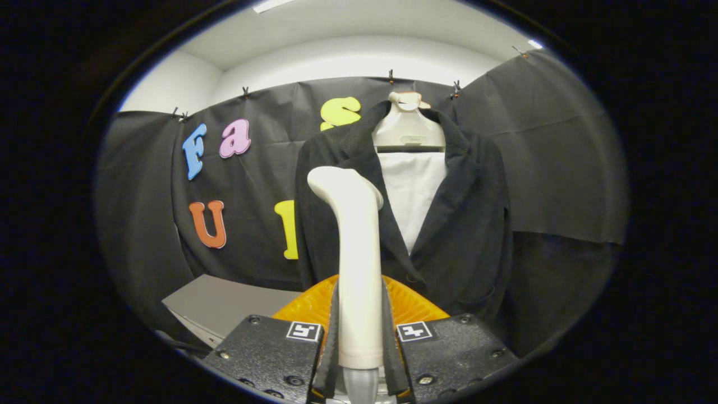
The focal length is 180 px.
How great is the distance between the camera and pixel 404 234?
279 millimetres

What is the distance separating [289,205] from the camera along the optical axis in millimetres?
710

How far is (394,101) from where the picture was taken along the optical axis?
0.979 ft

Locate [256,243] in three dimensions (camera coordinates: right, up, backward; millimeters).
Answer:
(-508, -202, -726)

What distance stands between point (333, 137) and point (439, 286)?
35.4cm

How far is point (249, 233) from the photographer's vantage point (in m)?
0.717

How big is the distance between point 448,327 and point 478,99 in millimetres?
914

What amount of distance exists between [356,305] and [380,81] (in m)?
0.959

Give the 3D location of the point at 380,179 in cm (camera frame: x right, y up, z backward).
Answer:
(2.6, 4.6, -27.7)

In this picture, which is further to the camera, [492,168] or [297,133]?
[297,133]

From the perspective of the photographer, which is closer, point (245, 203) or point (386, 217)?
point (386, 217)

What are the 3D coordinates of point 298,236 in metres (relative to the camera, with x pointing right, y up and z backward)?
(-0.132, -0.071, -0.343)

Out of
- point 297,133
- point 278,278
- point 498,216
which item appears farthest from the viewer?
point 278,278

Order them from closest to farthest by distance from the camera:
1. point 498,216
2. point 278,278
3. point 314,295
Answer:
point 314,295, point 498,216, point 278,278

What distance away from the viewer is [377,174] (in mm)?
276

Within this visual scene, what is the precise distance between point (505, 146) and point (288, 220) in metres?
0.937

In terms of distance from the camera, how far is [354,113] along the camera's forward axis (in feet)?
2.214

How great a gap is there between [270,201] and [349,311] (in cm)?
73.6

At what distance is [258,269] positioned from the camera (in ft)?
2.432

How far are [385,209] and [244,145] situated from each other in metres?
0.769

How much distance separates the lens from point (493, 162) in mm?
260

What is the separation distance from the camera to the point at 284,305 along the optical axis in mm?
402

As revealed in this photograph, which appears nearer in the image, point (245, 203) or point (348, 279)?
point (348, 279)
